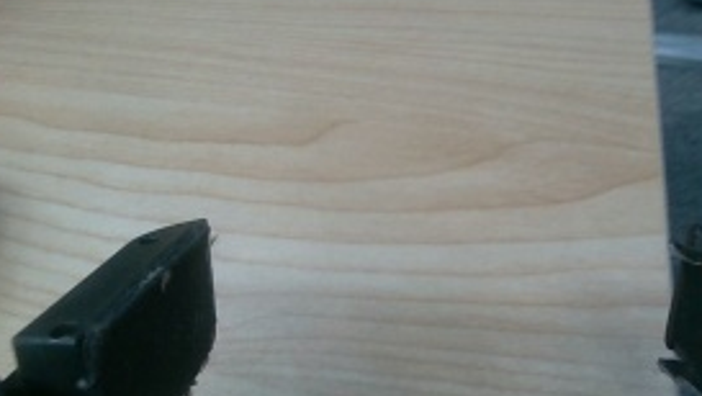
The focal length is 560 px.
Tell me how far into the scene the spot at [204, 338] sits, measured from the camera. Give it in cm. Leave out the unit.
8.8
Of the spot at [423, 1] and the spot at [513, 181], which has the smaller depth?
spot at [513, 181]
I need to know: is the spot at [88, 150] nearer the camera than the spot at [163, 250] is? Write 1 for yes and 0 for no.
0
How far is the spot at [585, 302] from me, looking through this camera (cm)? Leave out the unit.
12.5
